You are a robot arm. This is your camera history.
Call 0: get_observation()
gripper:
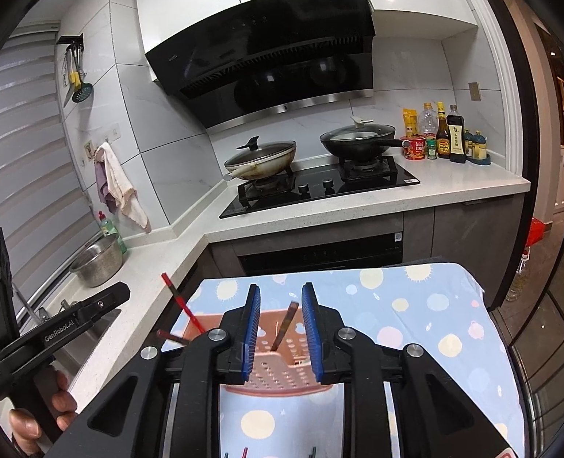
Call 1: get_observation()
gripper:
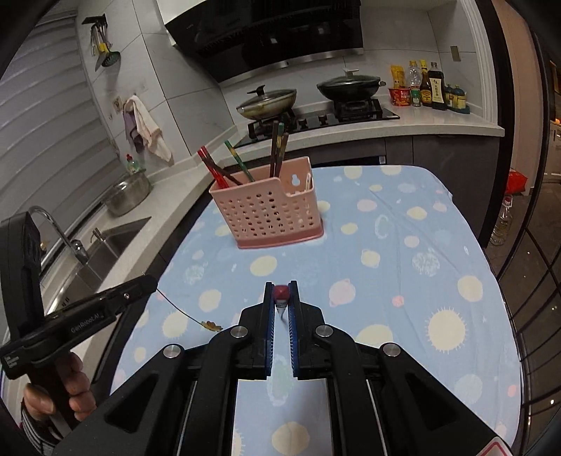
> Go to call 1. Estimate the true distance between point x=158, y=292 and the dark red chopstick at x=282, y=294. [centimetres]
43.1 centimeters
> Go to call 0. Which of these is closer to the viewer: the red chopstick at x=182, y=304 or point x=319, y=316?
point x=319, y=316
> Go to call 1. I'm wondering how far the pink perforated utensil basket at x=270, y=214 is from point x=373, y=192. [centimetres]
26.3 centimeters
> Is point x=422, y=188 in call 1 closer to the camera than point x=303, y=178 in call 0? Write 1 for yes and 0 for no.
1
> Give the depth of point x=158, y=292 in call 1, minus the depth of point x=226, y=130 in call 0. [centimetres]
-73.1 centimeters
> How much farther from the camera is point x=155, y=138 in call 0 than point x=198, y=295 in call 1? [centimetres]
35.1 centimeters
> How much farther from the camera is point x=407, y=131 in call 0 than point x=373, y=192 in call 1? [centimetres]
49.2 centimeters
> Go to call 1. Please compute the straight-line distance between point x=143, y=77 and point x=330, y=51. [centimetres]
96.5 centimeters
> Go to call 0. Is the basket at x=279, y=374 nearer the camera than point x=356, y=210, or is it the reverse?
the basket at x=279, y=374
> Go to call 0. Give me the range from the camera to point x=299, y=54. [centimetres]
72.9 centimeters
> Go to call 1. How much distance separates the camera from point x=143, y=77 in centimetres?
61.9 centimeters
